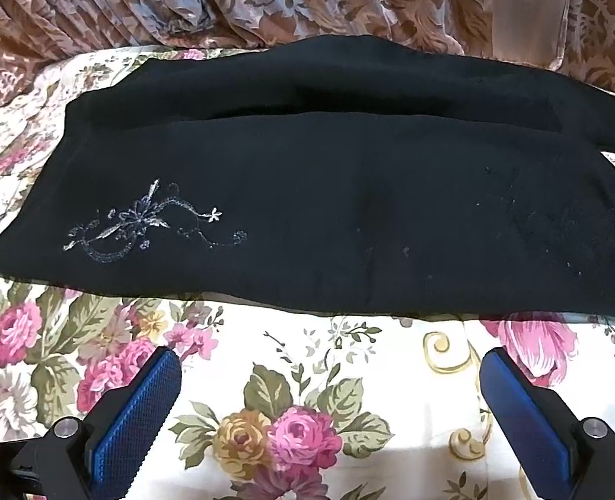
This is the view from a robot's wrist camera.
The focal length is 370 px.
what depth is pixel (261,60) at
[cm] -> Looks like 32.5 centimeters.
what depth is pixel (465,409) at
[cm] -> Looks like 15.8 centimeters.
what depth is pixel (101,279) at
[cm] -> Looks like 21.9 centimeters.
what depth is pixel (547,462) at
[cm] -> Looks like 6.1 centimeters.
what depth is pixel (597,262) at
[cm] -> Looks like 19.3 centimeters.
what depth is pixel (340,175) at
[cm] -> Looks like 26.0 centimeters.
